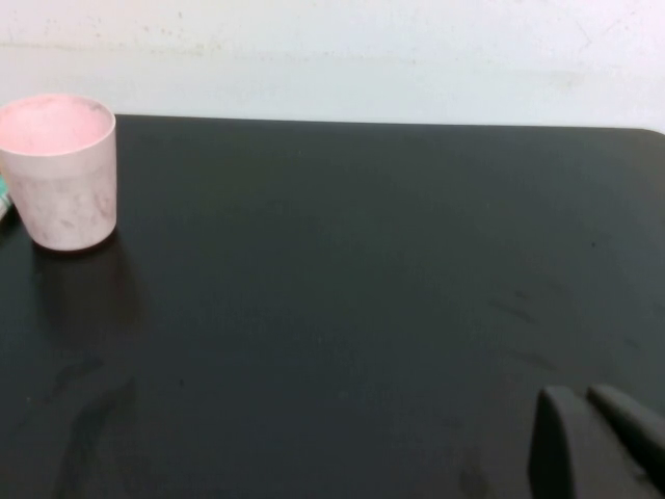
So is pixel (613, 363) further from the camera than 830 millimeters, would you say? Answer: No.
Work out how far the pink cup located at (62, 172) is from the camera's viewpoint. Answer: 402 millimeters.
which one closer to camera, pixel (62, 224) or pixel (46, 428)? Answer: Pixel (46, 428).
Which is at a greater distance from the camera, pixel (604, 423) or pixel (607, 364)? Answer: Pixel (607, 364).
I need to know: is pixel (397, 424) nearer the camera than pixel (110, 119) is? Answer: Yes.
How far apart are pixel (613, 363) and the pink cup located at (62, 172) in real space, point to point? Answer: 379 millimeters.
